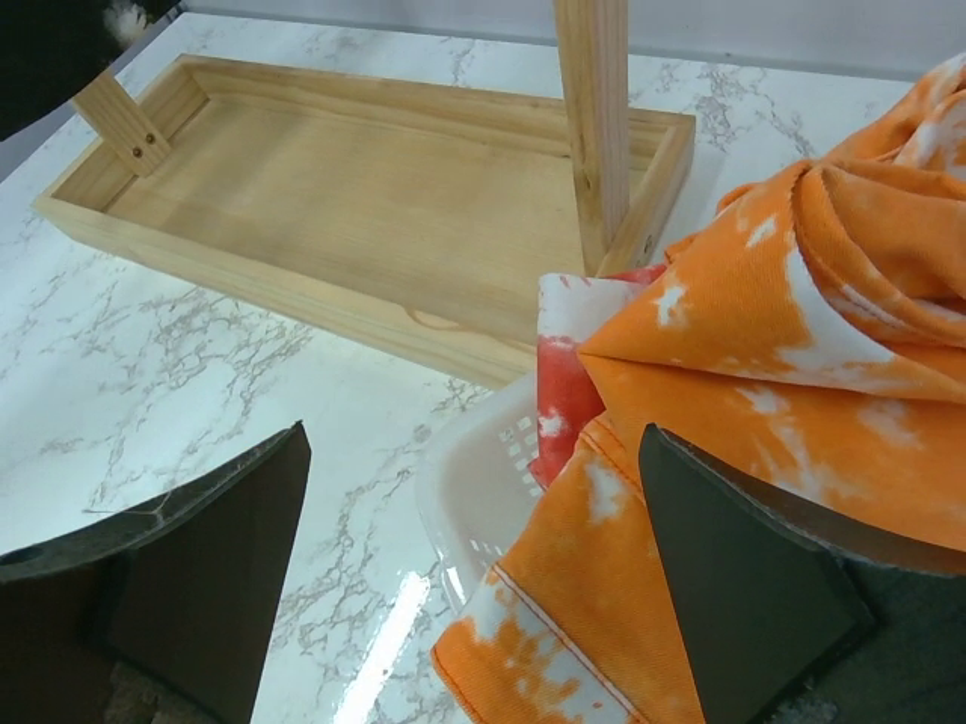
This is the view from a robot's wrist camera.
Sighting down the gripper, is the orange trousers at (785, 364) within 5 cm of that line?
no
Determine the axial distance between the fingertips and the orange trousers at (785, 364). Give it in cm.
around 3.1 cm
